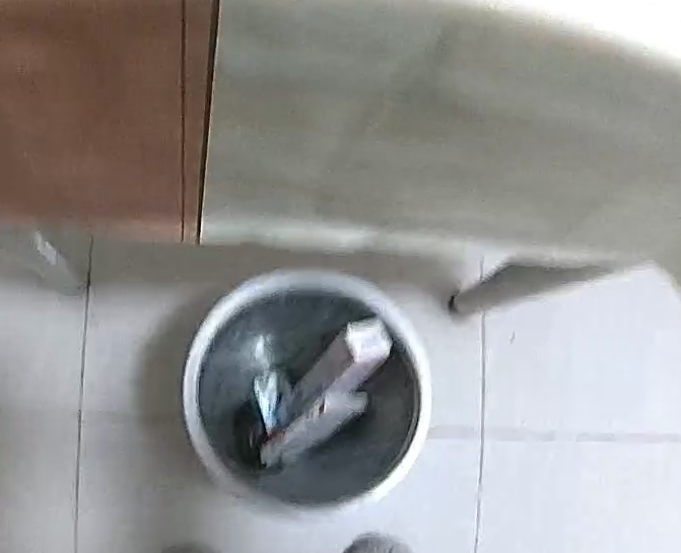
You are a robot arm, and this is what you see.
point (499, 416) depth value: 35.4 inches.
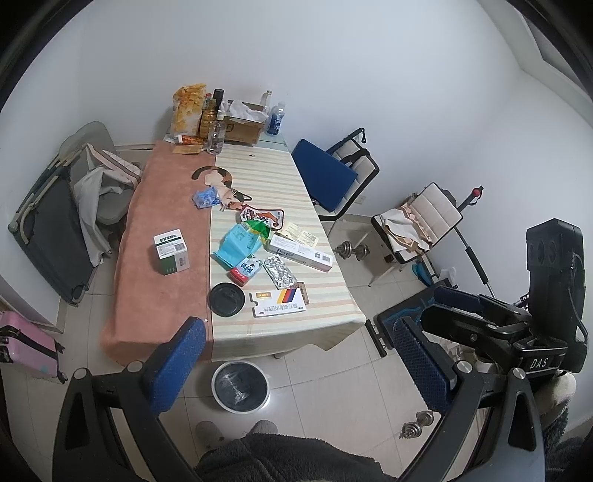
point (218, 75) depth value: 33.6 inches.
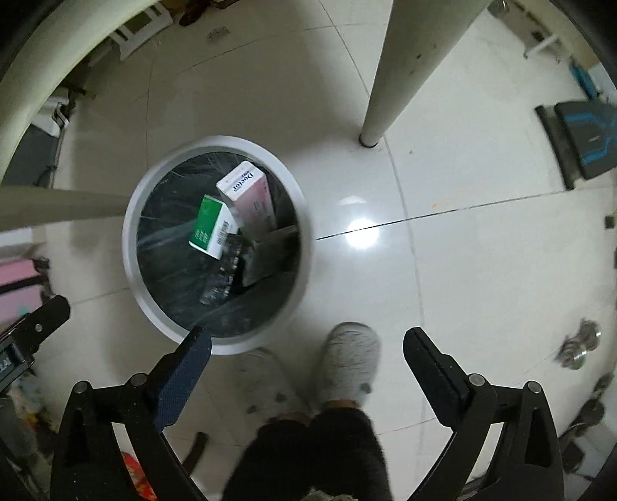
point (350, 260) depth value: 18.3 inches.
